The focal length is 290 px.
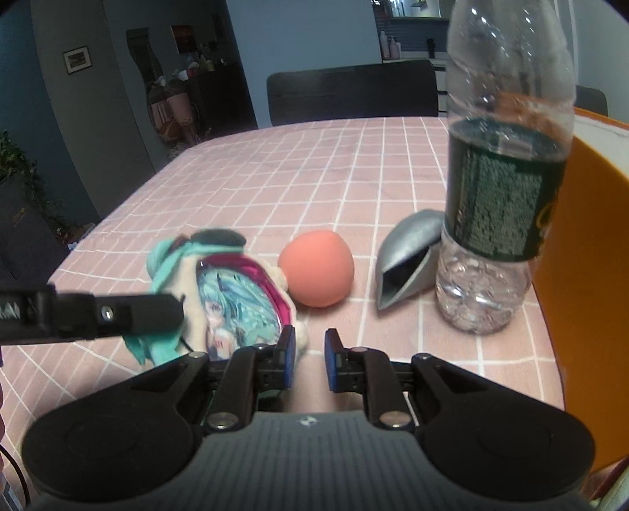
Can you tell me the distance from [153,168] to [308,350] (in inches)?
110.89

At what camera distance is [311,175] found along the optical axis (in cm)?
37.1

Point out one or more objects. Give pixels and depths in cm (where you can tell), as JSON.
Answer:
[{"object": "clear water bottle", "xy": [503, 177]}, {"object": "orange box", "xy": [590, 275]}, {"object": "pouch", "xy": [232, 302], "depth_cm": 14.8}, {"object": "soft pink ball", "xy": [316, 274], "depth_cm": 17.7}, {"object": "pink checked tablecloth", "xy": [314, 177], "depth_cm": 36.3}]

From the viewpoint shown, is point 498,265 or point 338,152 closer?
point 498,265

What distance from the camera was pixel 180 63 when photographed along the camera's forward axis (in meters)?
2.434

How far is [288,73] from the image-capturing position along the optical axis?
1.959ft

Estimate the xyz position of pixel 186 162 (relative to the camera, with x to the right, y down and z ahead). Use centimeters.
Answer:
(-25.8, -21.8, 55.6)

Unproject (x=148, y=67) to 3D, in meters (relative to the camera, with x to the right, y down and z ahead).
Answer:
(-1.562, -1.920, 2.045)

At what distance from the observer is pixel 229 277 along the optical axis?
15.4 cm

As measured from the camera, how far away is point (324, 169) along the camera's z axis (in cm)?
37.8

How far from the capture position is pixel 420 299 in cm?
18.8

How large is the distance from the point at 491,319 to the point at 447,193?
7.5 cm

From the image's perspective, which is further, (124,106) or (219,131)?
(219,131)

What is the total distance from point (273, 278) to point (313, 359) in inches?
2.15

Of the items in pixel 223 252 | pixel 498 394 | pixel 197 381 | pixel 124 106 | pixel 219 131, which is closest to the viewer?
pixel 498 394

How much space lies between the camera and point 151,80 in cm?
213.2

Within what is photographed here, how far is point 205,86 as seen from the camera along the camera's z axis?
246.5 cm

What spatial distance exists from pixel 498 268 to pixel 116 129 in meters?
2.717
